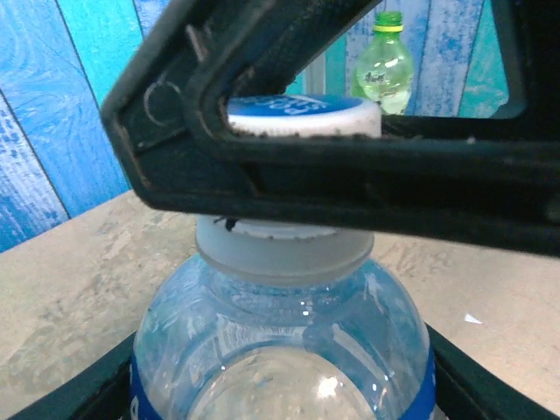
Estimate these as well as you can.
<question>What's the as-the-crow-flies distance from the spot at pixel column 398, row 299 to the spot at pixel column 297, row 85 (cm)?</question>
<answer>75.1 centimeters</answer>
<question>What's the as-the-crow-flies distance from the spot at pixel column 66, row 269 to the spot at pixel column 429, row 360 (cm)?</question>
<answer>42.3 centimeters</answer>
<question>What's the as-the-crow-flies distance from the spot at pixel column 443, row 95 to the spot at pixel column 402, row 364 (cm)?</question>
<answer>65.4 centimeters</answer>
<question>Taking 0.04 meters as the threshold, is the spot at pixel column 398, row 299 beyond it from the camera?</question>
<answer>Yes</answer>
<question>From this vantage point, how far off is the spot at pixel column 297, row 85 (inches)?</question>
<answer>30.1 inches</answer>
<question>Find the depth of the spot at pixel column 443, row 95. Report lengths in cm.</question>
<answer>61.2 centimeters</answer>
